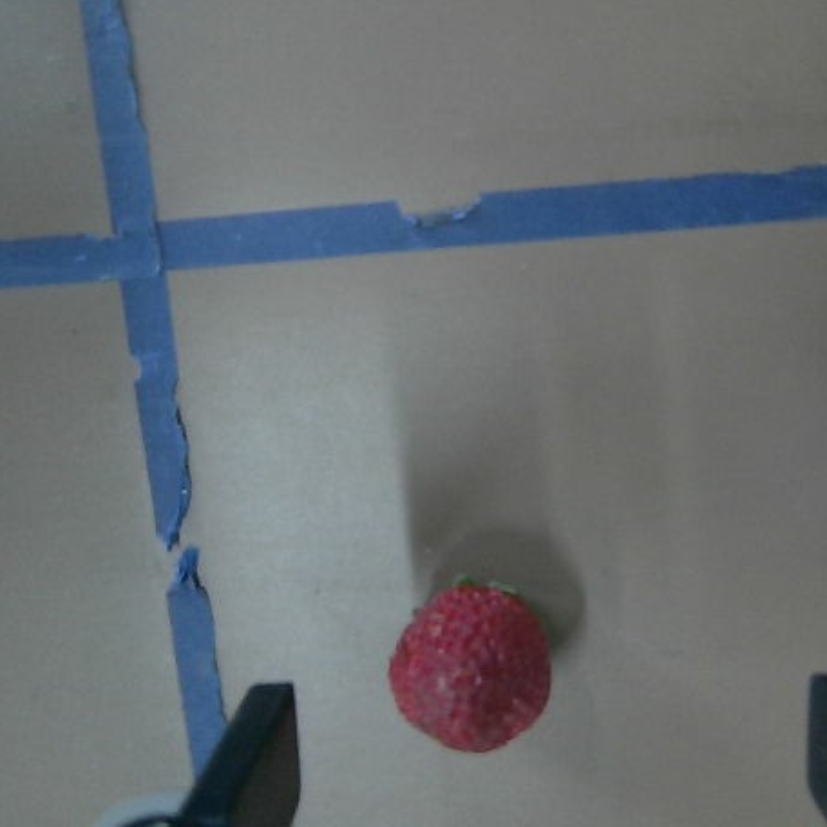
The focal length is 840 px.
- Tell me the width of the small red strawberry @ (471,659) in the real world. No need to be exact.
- The small red strawberry @ (471,659) has a width of 3 centimetres.
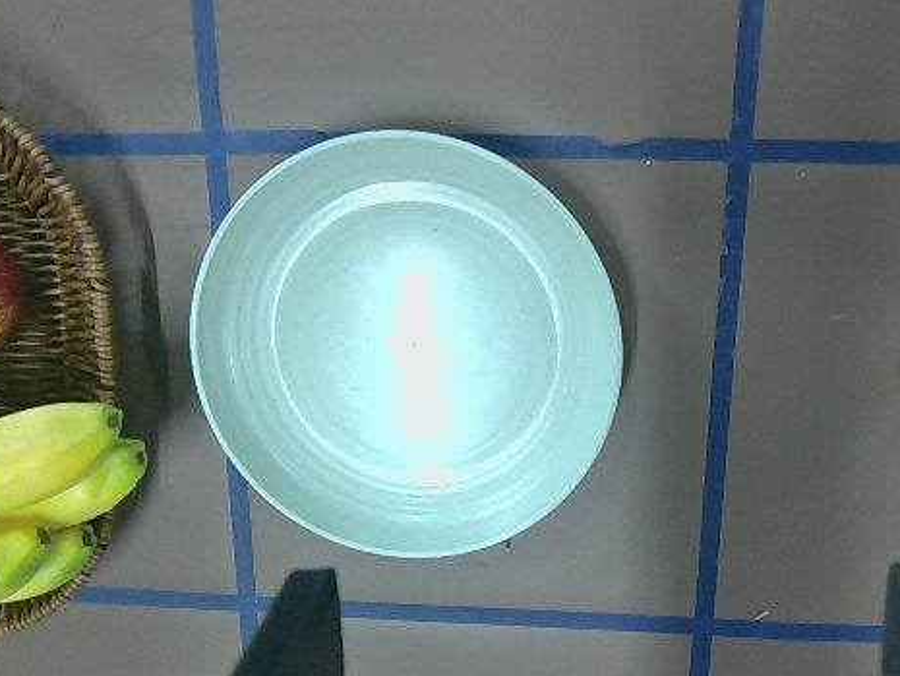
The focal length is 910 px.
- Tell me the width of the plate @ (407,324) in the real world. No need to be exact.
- The plate @ (407,324) has a width of 20 centimetres.
